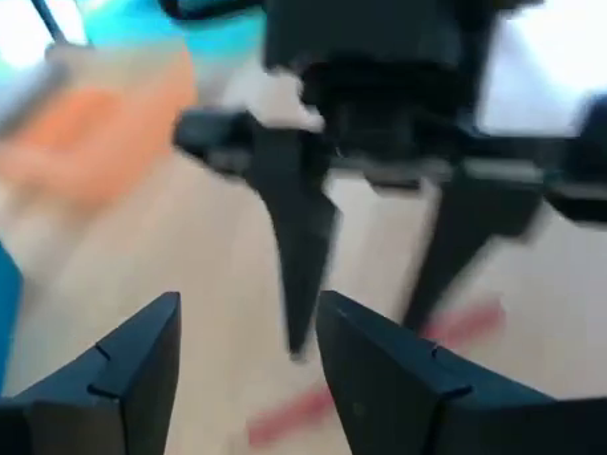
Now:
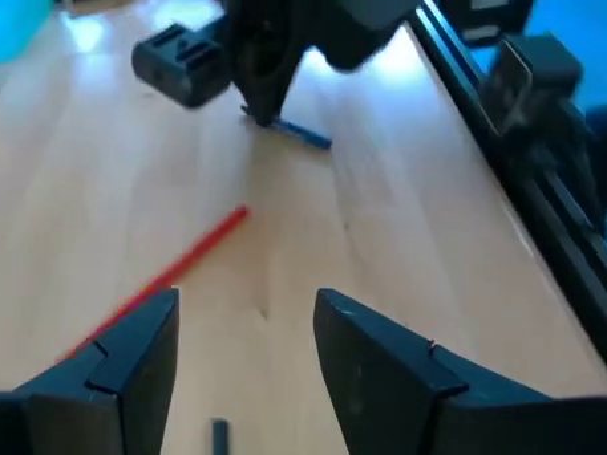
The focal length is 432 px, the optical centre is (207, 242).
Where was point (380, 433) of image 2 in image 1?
on the gripper
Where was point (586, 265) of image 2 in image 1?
out of view
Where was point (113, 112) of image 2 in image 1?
hidden
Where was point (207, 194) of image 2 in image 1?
hidden
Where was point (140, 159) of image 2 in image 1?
[372, 204]
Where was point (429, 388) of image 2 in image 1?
on the gripper
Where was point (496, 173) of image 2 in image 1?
out of view
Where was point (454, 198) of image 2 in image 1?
out of view
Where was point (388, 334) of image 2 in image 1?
on the gripper
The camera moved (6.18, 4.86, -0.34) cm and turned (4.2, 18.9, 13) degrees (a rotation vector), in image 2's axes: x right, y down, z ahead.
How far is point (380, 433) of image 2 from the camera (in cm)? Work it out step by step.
Same point in image 1: it moves with the camera, so can't triangulate
Estimated depth ≈ 7.5 cm
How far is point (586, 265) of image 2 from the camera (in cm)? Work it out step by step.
Same point in image 1: out of view, so can't triangulate
Estimated depth ≈ 22.0 cm
